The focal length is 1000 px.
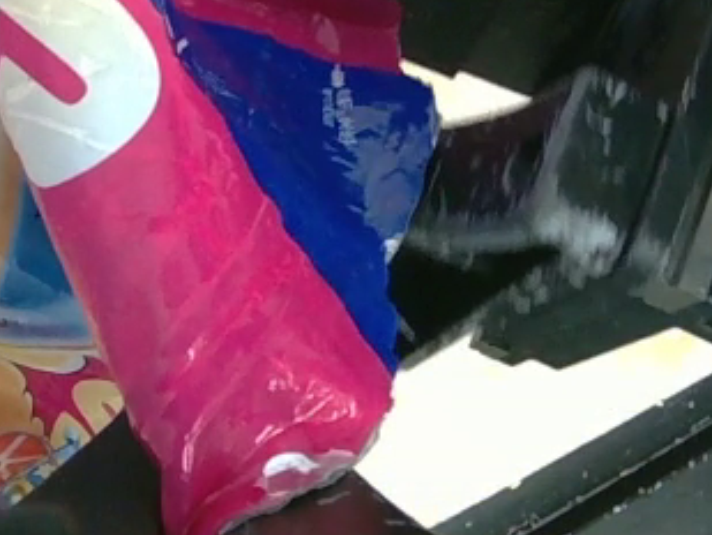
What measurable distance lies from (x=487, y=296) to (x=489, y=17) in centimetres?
6.5

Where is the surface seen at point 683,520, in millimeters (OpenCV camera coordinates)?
(166, 130, 552)

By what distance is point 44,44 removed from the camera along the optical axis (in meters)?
0.10

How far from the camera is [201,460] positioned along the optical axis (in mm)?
90

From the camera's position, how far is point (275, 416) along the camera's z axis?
0.306ft

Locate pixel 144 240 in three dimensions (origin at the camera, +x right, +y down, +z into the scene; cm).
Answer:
(-2.1, -0.3, 9.6)

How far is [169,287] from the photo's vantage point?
0.10 metres

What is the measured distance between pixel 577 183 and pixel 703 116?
1.9 cm

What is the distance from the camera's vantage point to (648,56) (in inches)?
6.44

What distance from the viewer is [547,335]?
0.599 feet

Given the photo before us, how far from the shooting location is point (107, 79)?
96 mm

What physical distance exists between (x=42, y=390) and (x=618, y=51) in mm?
115

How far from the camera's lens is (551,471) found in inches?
19.81

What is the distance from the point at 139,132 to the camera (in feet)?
0.32

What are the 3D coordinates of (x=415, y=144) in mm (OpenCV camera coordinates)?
(9, -21, 168)

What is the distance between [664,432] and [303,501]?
0.49 metres

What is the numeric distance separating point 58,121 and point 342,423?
40mm

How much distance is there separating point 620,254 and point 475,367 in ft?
1.07
